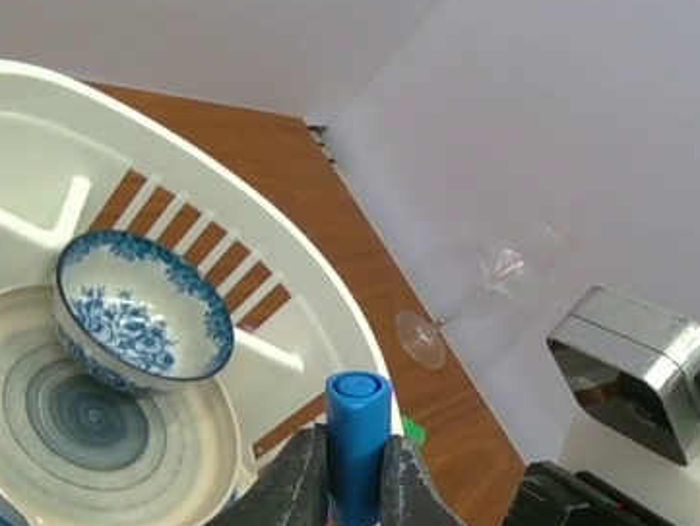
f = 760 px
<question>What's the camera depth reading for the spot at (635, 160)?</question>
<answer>85.8 cm.</answer>
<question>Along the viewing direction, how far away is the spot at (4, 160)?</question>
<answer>48.8 cm.</answer>
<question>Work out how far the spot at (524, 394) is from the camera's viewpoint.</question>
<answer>95.0 cm.</answer>
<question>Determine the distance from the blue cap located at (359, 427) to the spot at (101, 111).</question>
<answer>42.3 cm.</answer>
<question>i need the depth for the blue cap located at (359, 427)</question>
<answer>13.1 cm.</answer>
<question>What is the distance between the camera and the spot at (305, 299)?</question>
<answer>55.5 cm.</answer>
